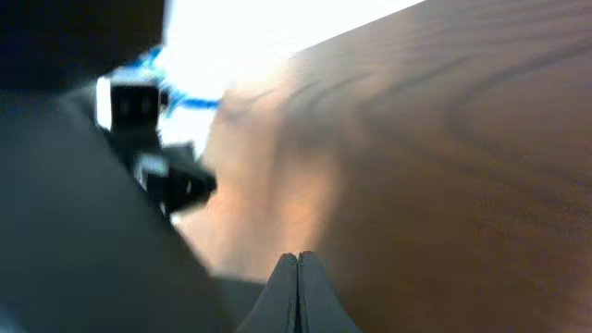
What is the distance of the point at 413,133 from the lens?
0.740ft

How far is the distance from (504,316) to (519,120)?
0.334 feet

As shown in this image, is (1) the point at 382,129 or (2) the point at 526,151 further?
(1) the point at 382,129

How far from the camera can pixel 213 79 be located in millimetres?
906

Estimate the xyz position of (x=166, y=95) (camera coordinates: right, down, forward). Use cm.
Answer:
(-12.0, -6.6, 28.3)

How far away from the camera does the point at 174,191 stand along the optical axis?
0.236 meters

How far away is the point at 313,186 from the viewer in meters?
0.325

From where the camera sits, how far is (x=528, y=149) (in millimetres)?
155

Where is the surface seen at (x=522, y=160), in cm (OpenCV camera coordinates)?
(12.0, -0.2, 15.6)

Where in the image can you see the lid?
(74,241)

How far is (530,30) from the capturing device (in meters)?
0.172

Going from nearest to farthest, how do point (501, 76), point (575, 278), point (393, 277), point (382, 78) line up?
point (575, 278) < point (501, 76) < point (393, 277) < point (382, 78)

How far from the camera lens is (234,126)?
693 mm

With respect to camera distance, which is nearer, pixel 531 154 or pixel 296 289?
pixel 296 289

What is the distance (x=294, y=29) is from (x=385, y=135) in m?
0.358

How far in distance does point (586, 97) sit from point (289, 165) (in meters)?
0.289

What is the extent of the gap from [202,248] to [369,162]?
0.492m

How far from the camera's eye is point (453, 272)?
16.9cm
